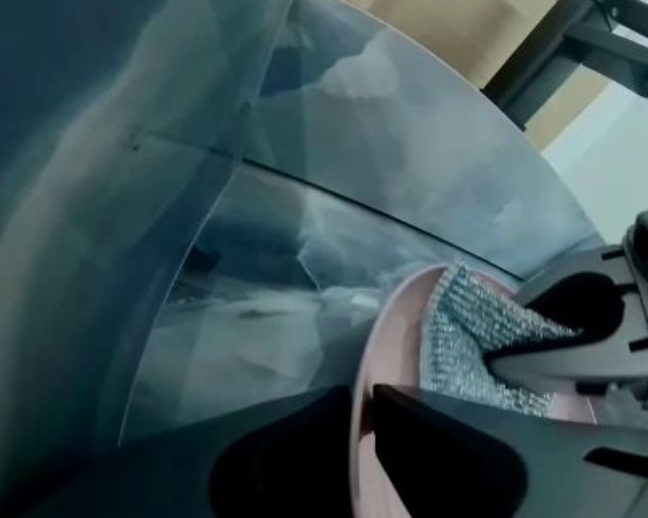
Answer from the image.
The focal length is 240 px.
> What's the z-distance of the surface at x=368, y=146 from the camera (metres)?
0.17 m
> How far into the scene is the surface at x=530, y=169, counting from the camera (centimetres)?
16 cm
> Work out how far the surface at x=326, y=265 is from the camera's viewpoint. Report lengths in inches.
6 in
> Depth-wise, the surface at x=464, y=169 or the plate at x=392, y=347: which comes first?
the plate at x=392, y=347
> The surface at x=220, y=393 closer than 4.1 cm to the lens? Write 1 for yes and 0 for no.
0
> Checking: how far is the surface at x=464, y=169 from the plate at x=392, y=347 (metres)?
0.15 m
